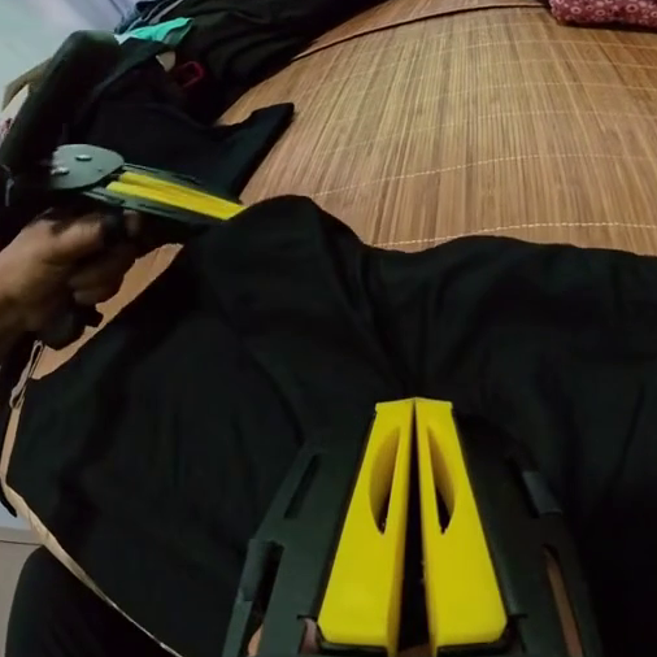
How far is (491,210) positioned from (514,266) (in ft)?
0.252

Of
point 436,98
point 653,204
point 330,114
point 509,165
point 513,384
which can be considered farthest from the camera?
point 330,114

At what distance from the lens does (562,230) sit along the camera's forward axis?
7.03 inches

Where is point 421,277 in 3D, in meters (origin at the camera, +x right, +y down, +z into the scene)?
(0.043, -0.025, 0.170)

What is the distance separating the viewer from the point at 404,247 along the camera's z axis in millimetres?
230

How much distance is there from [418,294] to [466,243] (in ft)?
0.118

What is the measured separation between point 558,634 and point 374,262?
0.579 feet

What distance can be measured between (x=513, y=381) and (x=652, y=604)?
3.90 inches

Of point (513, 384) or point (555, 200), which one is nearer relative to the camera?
point (513, 384)

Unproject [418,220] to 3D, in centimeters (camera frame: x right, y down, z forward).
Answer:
(5.7, -7.3, 23.6)

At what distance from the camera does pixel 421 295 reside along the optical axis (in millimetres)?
167

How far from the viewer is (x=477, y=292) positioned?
15.4 cm

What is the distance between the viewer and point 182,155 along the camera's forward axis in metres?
0.468

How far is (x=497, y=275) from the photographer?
15.2 cm

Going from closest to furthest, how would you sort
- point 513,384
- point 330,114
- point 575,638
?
1. point 575,638
2. point 513,384
3. point 330,114

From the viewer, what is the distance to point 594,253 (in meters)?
0.133

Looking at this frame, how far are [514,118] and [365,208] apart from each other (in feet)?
0.459

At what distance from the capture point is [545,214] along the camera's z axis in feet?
0.619

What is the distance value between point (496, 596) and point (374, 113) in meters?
0.391

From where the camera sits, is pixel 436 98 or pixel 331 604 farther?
pixel 436 98

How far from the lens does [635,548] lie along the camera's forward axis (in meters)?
0.074

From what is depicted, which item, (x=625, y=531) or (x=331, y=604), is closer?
(x=331, y=604)

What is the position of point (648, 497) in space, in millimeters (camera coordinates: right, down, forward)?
(107, 52, 80)
